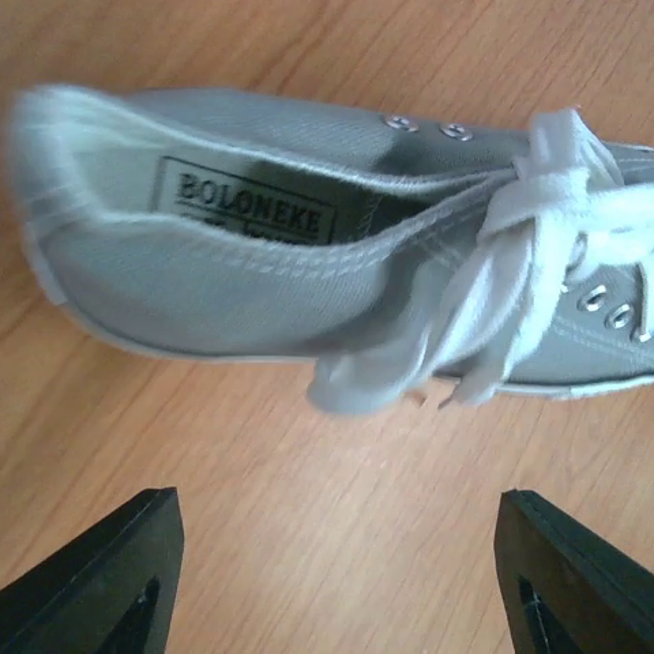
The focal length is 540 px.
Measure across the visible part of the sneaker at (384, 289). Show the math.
True size ≈ 6.7 cm
Edges: (378, 407), (395, 116)
Size in pixels = √((395 − 378)² + (407 − 116)²) = 291 px
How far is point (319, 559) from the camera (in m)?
0.17
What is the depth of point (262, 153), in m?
0.10
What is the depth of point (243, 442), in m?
0.16
